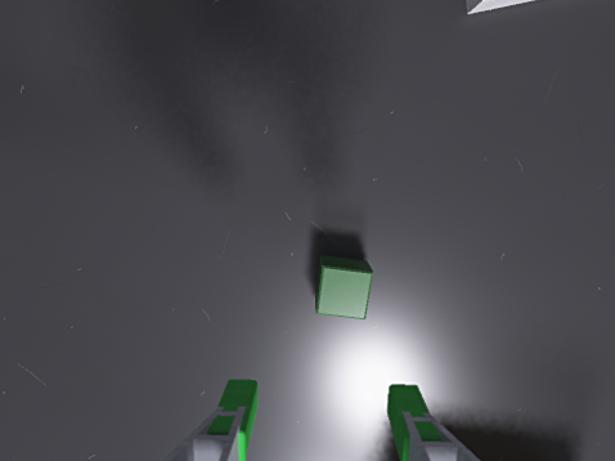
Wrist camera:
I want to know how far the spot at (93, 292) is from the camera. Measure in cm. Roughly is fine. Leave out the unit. 23
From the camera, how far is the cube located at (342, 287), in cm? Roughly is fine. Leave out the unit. 21
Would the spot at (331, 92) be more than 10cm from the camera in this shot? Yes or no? yes
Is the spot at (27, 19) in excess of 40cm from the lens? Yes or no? no
